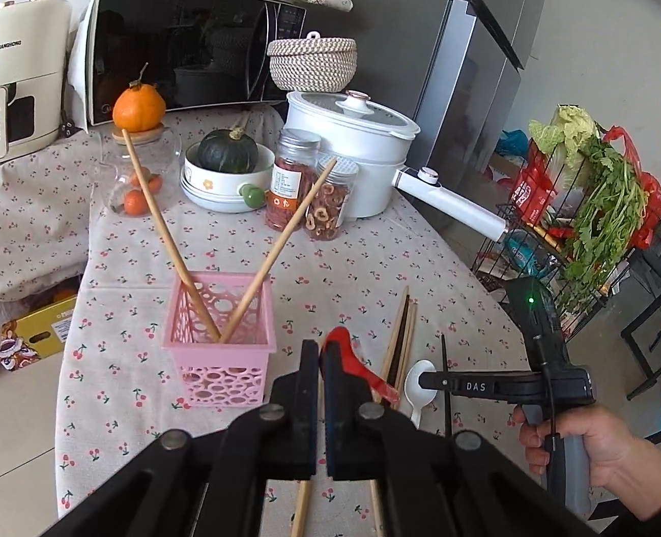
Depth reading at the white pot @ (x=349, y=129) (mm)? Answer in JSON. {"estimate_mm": 415}
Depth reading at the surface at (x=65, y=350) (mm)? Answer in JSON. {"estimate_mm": 231}
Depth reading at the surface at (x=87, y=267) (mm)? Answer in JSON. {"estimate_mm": 313}
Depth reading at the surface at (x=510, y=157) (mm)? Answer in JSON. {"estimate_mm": 2215}
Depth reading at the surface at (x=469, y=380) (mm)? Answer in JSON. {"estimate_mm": 218}
